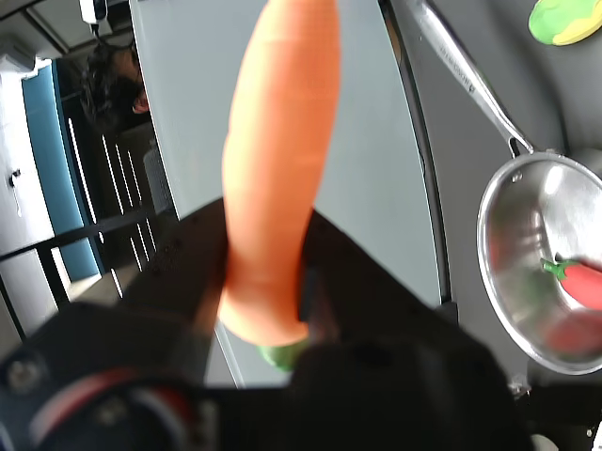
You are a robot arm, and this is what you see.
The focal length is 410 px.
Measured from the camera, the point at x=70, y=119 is 294.7 cm away.
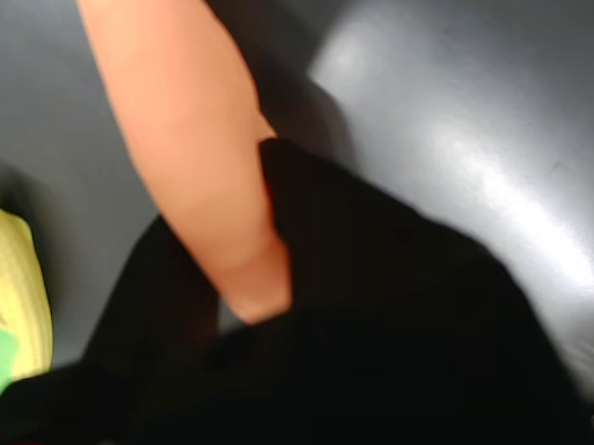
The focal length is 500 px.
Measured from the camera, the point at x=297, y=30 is 11.8 cm away.
